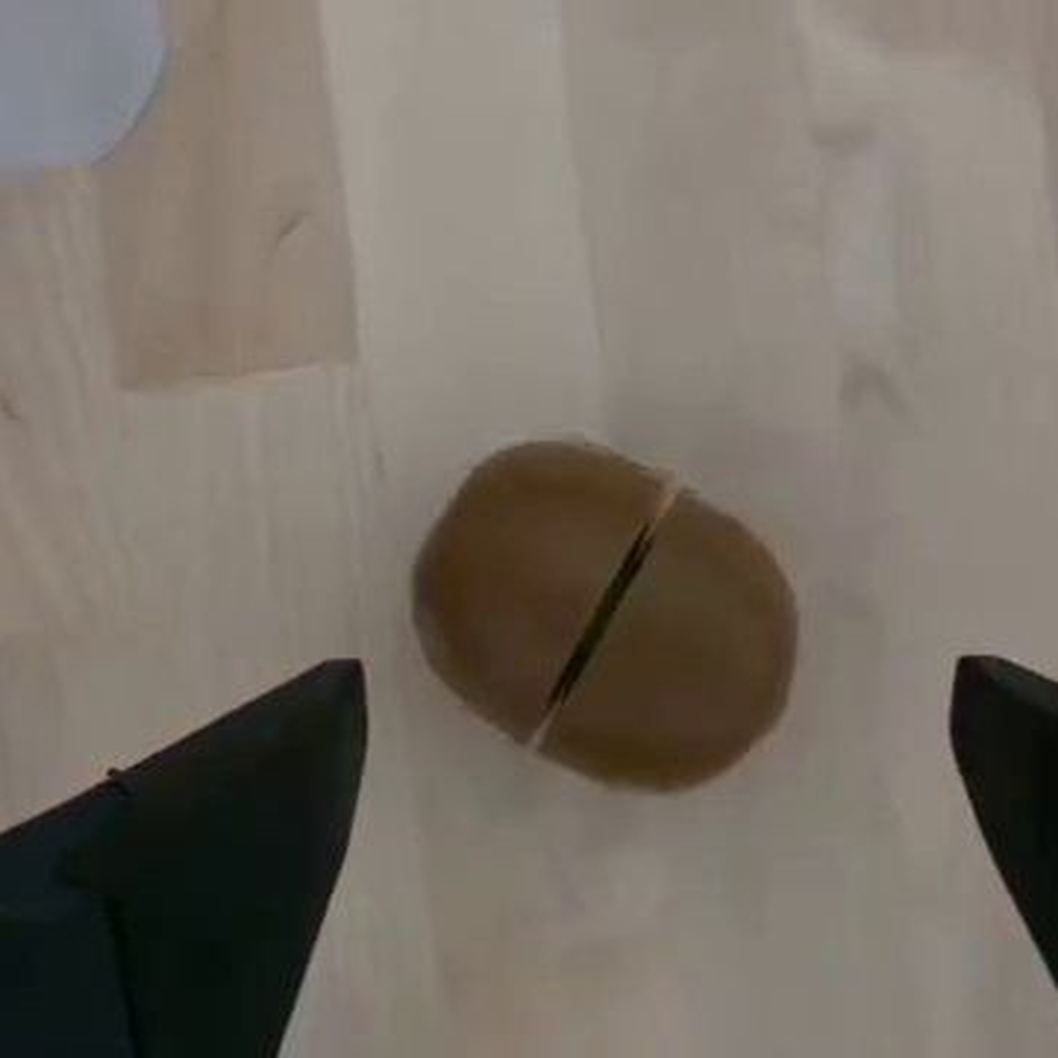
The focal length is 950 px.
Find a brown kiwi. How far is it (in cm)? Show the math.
Pixel: (603, 601)
Endpoints: (444, 518), (775, 720)
Size in pixels = √((775 − 444)² + (720 − 518)²) = 388 px
True size ≈ 6.6 cm
Depth = focal length × true size / size in pixels = 950 × 6.6 / 388 = 16.2 cm
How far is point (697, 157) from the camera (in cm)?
19.0
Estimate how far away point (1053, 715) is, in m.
0.086
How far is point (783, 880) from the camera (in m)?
0.198
